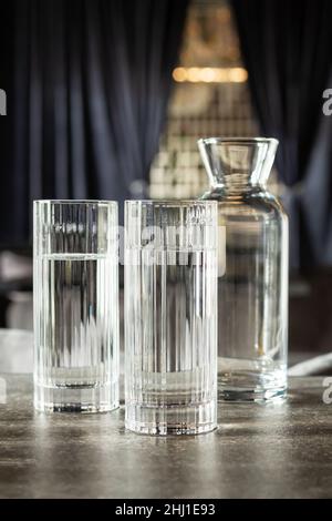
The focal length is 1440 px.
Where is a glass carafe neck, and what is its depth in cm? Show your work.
Position in the image: (237, 163)
Endpoints: (204, 164), (273, 160)
Apparent size = √((273 − 204)² + (164 − 160)²) = 69 px
Physical size ≈ 5.3 cm
Distance from the camera = focal length × physical size ÷ apparent size = 1440 × 5.3 ÷ 69 = 110.6 cm
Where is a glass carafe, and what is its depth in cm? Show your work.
Position in the image: (249, 268)
Endpoints: (240, 140), (256, 399)
Apparent size = √((256 − 240)² + (399 − 140)²) = 259 px
Physical size ≈ 19.7 cm
Distance from the camera = focal length × physical size ÷ apparent size = 1440 × 19.7 ÷ 259 = 109.5 cm
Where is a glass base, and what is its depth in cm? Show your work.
Position in the image: (170, 419)
Endpoints: (126, 419), (216, 418)
Apparent size = √((216 − 126)² + (419 − 418)²) = 90 px
Physical size ≈ 5.9 cm
Distance from the camera = focal length × physical size ÷ apparent size = 1440 × 5.9 ÷ 90 = 94.4 cm
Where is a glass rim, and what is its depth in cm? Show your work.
Position in the image: (172, 203)
Endpoints: (125, 202), (217, 203)
Apparent size = √((217 − 125)² + (203 − 202)²) = 92 px
Physical size ≈ 6.0 cm
Distance from the camera = focal length × physical size ÷ apparent size = 1440 × 6.0 ÷ 92 = 93.9 cm
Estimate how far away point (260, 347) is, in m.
1.091
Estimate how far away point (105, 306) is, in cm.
104.3
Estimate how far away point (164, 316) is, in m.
0.956
